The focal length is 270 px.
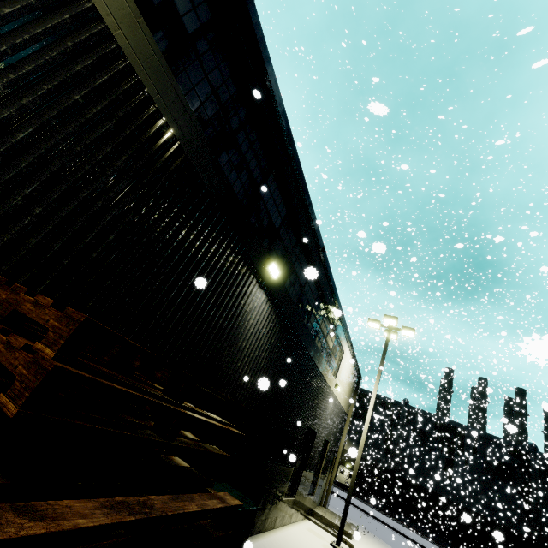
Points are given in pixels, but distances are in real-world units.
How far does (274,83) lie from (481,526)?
58.1m

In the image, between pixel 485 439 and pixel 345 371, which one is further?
pixel 485 439

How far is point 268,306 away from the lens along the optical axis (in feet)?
21.9

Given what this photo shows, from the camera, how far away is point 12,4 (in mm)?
2268

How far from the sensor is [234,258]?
207 inches

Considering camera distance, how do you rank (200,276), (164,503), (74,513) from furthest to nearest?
1. (200,276)
2. (164,503)
3. (74,513)

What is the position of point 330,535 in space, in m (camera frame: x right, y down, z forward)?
(2.49, 11.60, 12.15)

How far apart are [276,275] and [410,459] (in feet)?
175

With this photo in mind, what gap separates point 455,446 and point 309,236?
5294cm

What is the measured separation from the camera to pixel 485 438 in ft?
141

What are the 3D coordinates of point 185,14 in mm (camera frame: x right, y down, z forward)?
(-1218, -3571, 3766)

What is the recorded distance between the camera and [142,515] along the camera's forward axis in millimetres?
1325

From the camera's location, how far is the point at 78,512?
111 cm

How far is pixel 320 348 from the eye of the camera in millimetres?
11156

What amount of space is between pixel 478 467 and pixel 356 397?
4016cm

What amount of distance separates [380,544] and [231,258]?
61.5 feet

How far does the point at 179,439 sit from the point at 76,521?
98 cm

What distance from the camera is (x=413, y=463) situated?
145 ft

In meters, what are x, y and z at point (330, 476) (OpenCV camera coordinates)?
(3.26, 11.78, 15.94)

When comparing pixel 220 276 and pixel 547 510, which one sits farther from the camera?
pixel 547 510

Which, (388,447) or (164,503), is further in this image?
(388,447)

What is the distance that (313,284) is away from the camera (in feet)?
30.9

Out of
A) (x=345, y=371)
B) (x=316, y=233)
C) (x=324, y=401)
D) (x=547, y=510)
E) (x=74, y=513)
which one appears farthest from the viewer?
(x=547, y=510)
